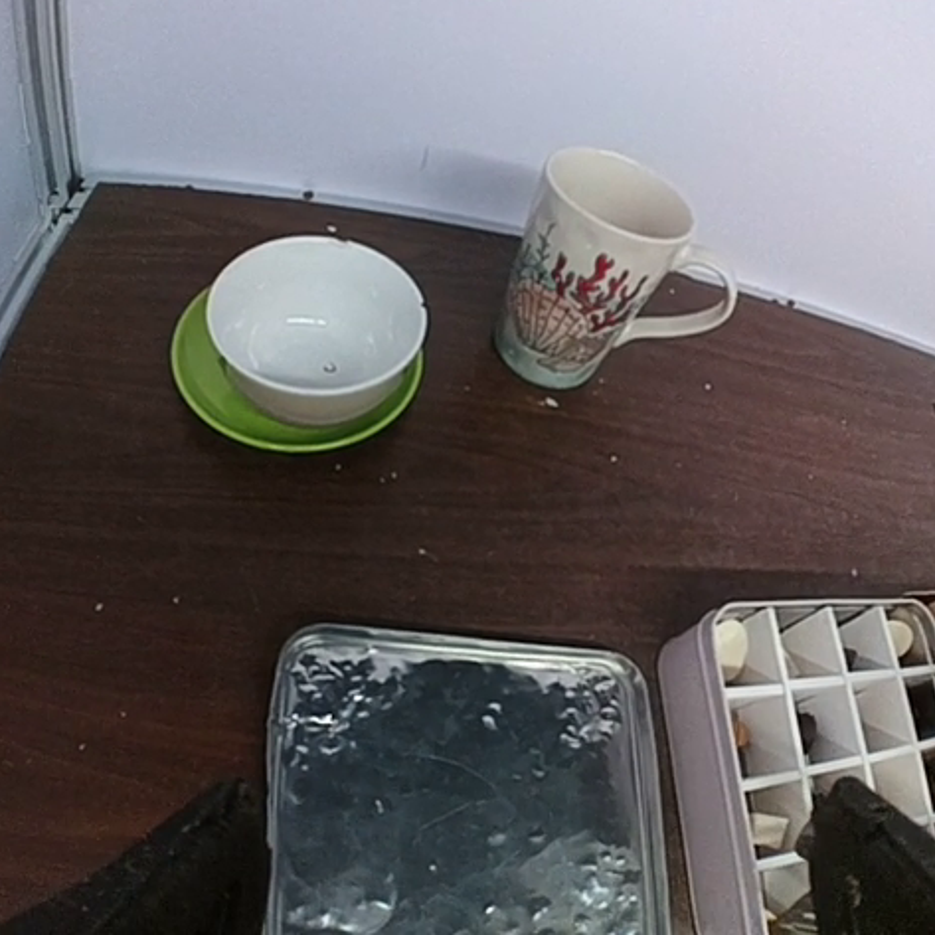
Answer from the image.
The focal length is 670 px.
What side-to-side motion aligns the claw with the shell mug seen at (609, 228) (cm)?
right by 3.5 centimetres
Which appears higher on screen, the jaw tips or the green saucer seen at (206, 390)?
the green saucer seen at (206, 390)
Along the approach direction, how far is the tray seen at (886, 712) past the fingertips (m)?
0.192 metres
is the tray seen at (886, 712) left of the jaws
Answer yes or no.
no
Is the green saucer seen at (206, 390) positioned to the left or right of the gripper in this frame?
left
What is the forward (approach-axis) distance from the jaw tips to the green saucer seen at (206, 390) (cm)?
26.4 centimetres
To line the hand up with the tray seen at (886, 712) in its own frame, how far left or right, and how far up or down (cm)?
right by 20.6 centimetres and down by 17.9 centimetres
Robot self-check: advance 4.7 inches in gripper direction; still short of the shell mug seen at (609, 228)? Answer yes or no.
yes
